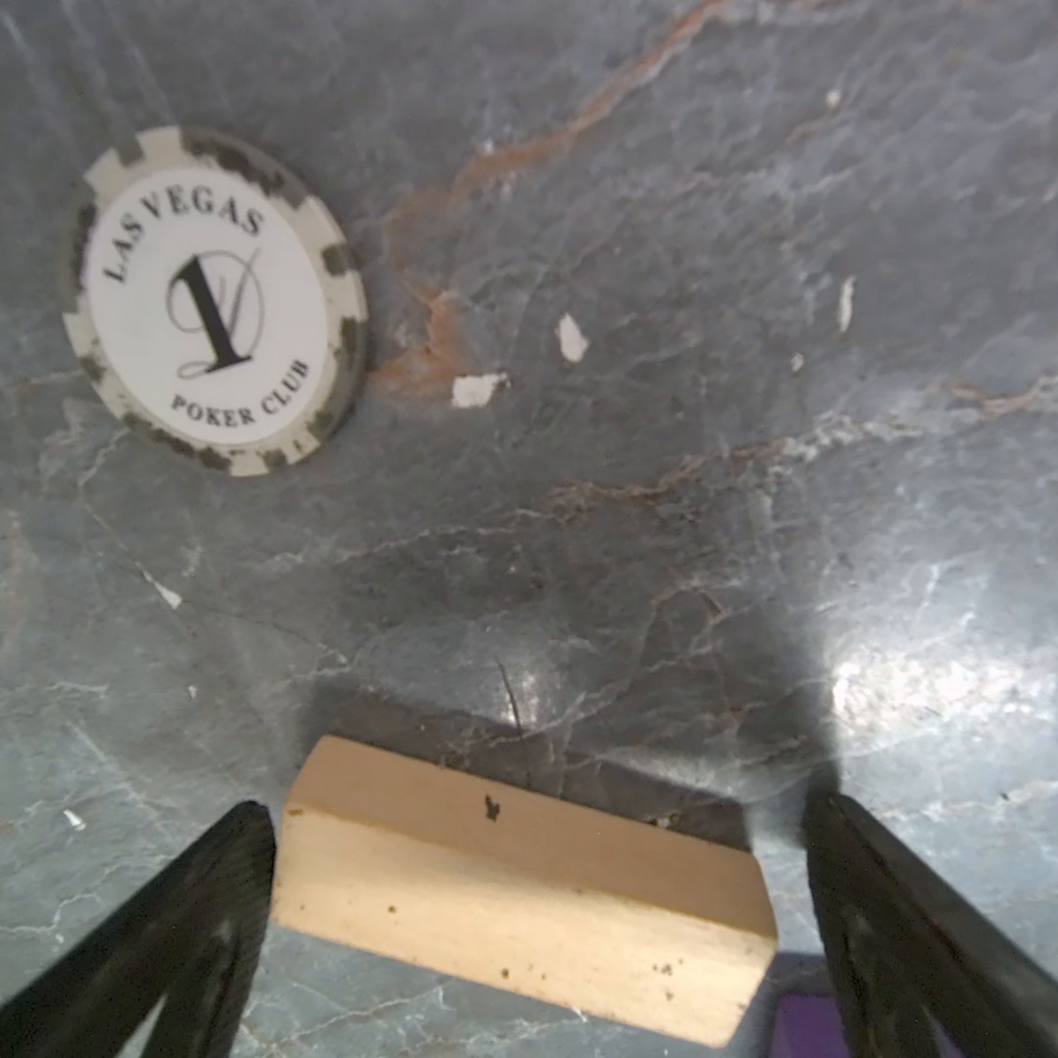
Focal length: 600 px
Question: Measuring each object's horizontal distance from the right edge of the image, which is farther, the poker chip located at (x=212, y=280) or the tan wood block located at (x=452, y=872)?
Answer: The poker chip.

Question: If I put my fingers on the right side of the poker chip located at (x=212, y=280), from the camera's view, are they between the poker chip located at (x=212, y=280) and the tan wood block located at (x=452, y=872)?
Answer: Yes.

